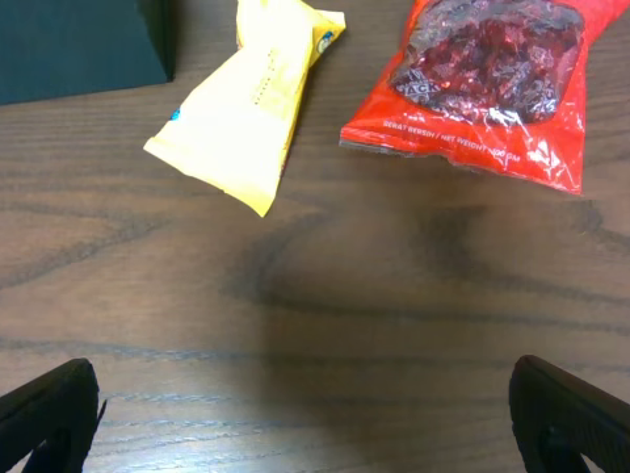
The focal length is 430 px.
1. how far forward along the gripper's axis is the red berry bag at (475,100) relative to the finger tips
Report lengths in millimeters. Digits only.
134
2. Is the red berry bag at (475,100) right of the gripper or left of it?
right
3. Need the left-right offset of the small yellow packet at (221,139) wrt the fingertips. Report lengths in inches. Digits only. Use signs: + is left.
1.5
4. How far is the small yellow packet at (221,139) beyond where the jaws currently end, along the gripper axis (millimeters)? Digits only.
134
